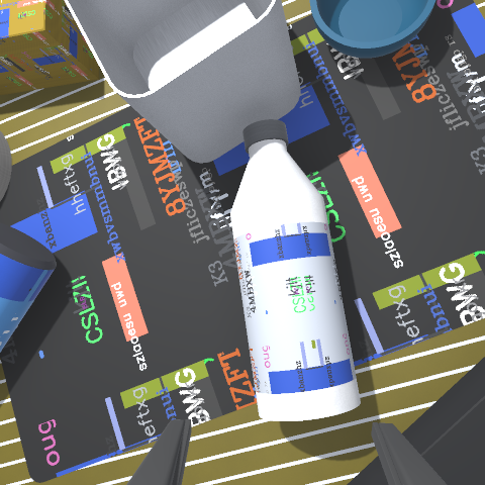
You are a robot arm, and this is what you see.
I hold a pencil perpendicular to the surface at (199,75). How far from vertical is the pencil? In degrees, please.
90 degrees.
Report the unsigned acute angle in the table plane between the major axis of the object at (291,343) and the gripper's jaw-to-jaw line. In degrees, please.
80 degrees.
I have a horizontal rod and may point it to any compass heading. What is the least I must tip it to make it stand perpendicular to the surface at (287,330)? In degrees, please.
87 degrees.
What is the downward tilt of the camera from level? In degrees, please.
74 degrees.
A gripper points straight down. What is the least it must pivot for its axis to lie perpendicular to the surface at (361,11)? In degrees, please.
0 degrees.
